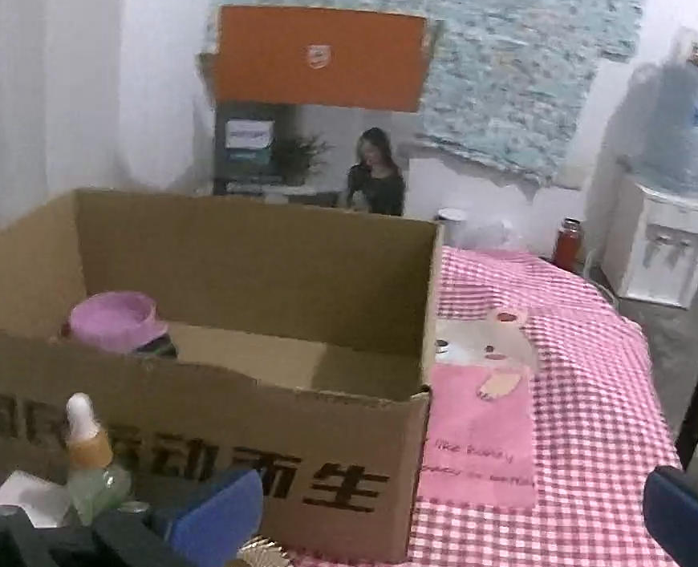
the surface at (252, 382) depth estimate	0.248 meters
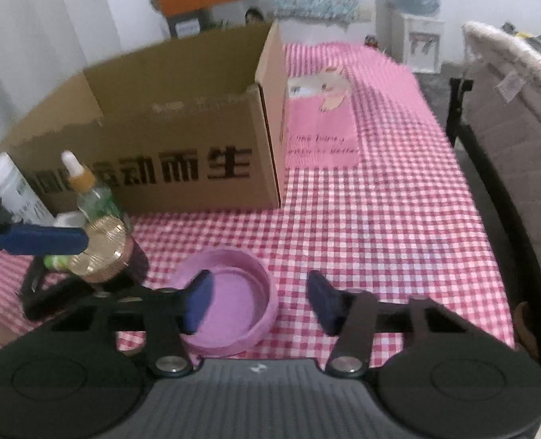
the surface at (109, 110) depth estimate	0.411 meters
